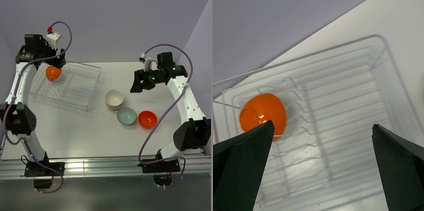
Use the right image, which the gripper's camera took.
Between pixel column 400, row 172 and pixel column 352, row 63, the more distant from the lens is pixel column 352, row 63.
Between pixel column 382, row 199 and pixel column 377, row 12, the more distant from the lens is pixel column 377, row 12.
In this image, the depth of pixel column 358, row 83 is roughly 462 mm.
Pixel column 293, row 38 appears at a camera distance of 483 mm.
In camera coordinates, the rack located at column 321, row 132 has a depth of 446 mm.
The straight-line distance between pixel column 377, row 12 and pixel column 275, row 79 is 359 mm.
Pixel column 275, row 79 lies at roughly 492 mm from the camera.
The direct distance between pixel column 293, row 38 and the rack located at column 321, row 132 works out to 269 mm.
